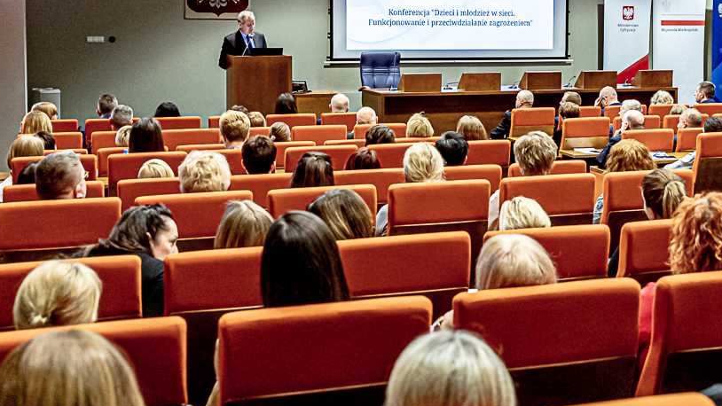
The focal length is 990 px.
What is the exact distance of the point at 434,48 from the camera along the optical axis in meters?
15.3

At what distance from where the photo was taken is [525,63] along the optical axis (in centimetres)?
1586

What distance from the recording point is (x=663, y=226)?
352cm

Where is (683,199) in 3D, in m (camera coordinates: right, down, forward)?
(1.34, -0.02, 4.02)

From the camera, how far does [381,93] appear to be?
41.5 feet

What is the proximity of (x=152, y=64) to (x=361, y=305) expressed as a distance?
12.8 metres

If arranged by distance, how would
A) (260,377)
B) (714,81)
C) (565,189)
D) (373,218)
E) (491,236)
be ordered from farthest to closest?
(714,81), (565,189), (373,218), (491,236), (260,377)

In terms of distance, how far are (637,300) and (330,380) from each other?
844 mm

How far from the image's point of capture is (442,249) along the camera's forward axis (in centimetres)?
332

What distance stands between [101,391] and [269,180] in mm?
3554

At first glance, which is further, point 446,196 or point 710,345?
point 446,196

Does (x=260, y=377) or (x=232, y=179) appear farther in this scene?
(x=232, y=179)

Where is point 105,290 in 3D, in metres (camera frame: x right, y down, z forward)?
(-0.74, 0.25, 3.00)

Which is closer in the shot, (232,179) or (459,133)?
(232,179)

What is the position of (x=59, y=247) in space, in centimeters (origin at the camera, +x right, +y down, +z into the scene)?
(-121, 18, 422)

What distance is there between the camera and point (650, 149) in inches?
281

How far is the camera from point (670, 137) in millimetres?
7188

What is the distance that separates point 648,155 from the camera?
5220 mm

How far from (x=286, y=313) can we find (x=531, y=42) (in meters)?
14.1

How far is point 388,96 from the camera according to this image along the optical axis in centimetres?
1252

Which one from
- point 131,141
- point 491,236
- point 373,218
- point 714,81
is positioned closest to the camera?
point 491,236

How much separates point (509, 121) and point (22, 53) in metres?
5.62

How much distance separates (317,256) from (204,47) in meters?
12.4
